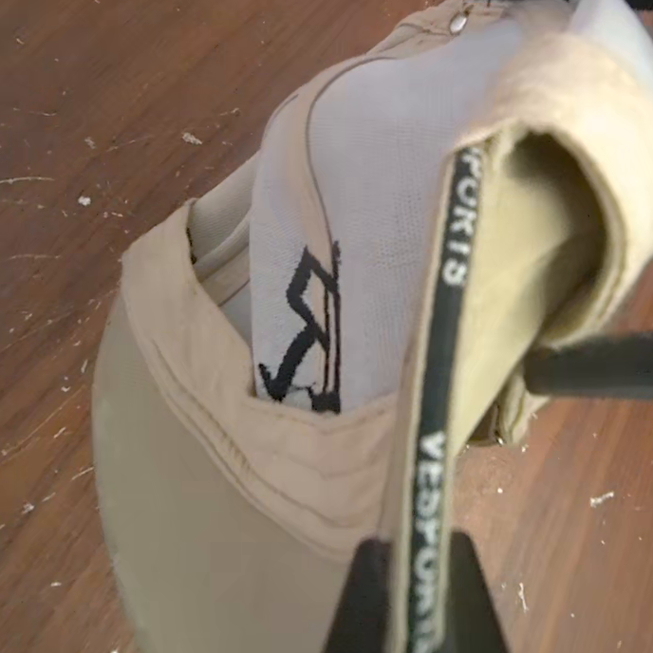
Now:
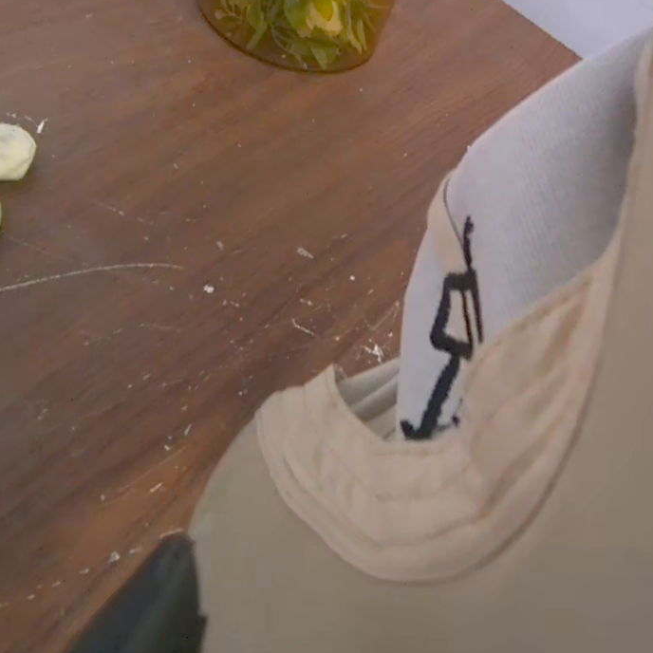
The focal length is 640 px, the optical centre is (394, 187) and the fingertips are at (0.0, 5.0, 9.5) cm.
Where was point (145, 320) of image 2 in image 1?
[16, 251]
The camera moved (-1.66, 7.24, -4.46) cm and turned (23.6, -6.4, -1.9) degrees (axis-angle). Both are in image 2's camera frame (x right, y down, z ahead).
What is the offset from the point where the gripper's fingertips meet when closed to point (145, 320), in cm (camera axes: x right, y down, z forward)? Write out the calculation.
Same point in image 1: (16, 251)
Lens distortion: small
Without the rotation = (16, 251) rotated by (-23.6, 6.4, 1.9) degrees = (59, 519)
Disparity in y = 519 - 320 = 199 px
Pixels from centre = 519 - 187 = 332 px
Depth = (focal length · move down - pixels from centre · move ahead) / disparity = (640 · 7.24 - 332 · (-4.46)) / 199 = (4633.6 - (-1480.72)) / 199 = 6114.32 / 199 = 30.7 cm
Right of the camera ≈ -11.9 cm
Down from the camera ≈ 5.9 cm
Offset = (right, down, depth) - fingertips = (-11.9, 5.9, 30.7) - (0.0, 5.0, 9.5) = (-11.9, 0.9, 21.2) cm
Between the fingers? no
